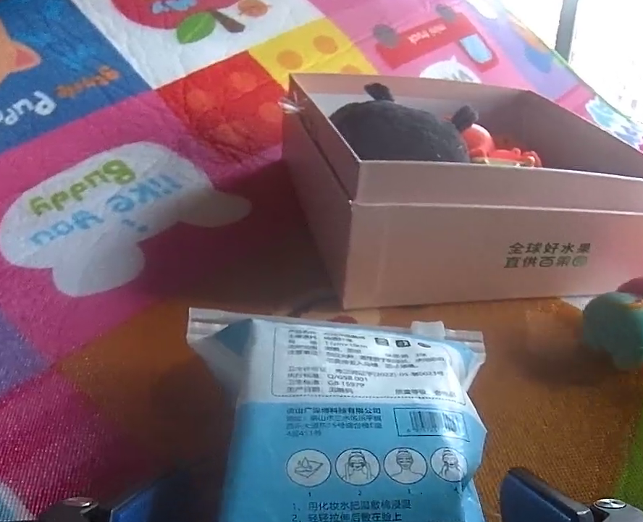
Operator: For my depth test, please say which of point (534, 398) and point (69, 277) is the farther object.
Robot: Point (69, 277).
Operator: Which of point (355, 147) and point (88, 134) is at the front, depth-wise?
Robot: Point (355, 147).
Operator: Depth reading at point (314, 379)? [cm]
Robot: ~13.4 centimetres.
Operator: How far apart are point (88, 134) and point (534, 398) in real space, point to point? [cm]
Robot: ~33.7 centimetres.
Operator: Find the distance between point (314, 379) and point (198, 284). [cm]
Robot: ~13.6 centimetres.
Operator: what is distance of point (167, 260) to the camera
[cm]
Robot: ~27.5 centimetres.
Operator: What's the distance to point (198, 284) from the camera position? [cm]
Robot: ~25.6 centimetres.
